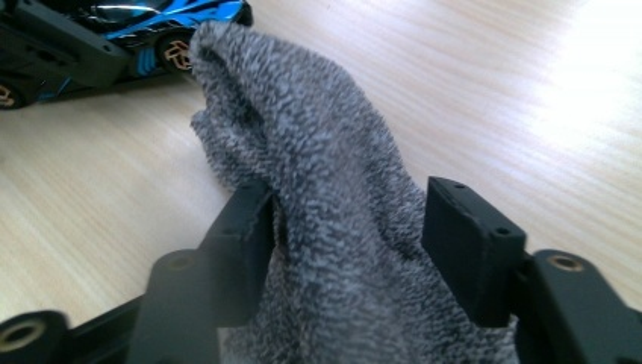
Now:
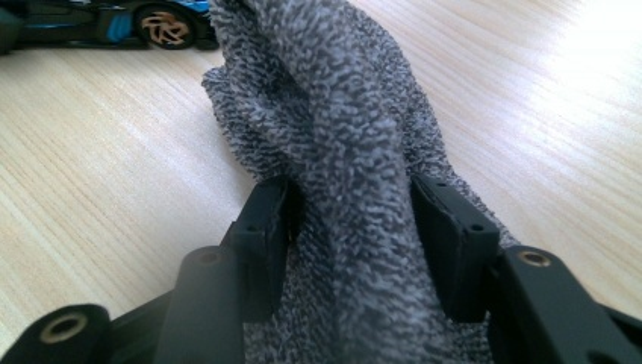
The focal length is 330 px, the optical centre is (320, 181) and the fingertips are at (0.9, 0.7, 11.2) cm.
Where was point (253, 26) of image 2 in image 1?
[225, 71]
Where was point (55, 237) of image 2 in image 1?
[73, 258]
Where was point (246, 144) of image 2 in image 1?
[225, 168]
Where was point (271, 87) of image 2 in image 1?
[243, 118]
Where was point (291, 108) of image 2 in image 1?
[258, 133]
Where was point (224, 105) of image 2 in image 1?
[208, 138]
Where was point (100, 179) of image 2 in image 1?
[110, 209]
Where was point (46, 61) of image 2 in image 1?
[68, 112]
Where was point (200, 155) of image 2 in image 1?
[193, 183]
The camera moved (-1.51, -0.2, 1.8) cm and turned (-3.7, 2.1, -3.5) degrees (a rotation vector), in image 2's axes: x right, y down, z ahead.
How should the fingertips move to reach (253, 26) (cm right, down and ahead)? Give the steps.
In image 1: (225, 71)
Lens distortion: small
Without the rotation = (225, 71) rotated by (3.7, -2.1, 3.5) degrees = (217, 39)
Shift in x = 217 - 253 = -36 px
Pixels from centre = 217 - 320 = -103 px
Depth = (focal length · move right - pixels from centre · move ahead) / shift = (330 · (-1.51) - (-103) · 1.8) / (-36) = (-498.3 - (-185.4)) / (-36) = -312.9 / (-36) = 8.7 cm
Right of the camera = (x - centre x) · depth / focal length = (253 - 320) · 8.7 / 330 = -1.8 cm
Down from the camera = (y - centre y) · depth / focal length = (26 - 181) · 8.7 / 330 = -4.1 cm
Offset = (right, down, depth) - fingertips = (-1.8, -4.1, 8.7) - (0.9, 0.7, 11.2) = (-2.7, -4.8, -2.5) cm
Between the fingers? no
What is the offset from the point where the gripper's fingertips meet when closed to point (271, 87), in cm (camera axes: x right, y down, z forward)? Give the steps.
In image 1: (243, 118)
Lens distortion: small
Without the rotation = (243, 118) rotated by (3.7, -2.1, 3.5) degrees = (234, 90)
Shift in x = 234 - 271 = -37 px
Pixels from centre = 234 - 320 = -86 px
Depth = (focal length · move right - pixels from centre · move ahead) / shift = (330 · (-1.51) - (-86) · 1.8) / (-37) = (-498.3 - (-154.8)) / (-37) = -343.5 / (-37) = 9.3 cm
Right of the camera = (x - centre x) · depth / focal length = (271 - 320) · 9.3 / 330 = -1.4 cm
Down from the camera = (y - centre y) · depth / focal length = (87 - 181) · 9.3 / 330 = -2.6 cm
Offset = (right, down, depth) - fingertips = (-1.4, -2.6, 9.3) - (0.9, 0.7, 11.2) = (-2.3, -3.3, -1.9) cm
Between the fingers? no
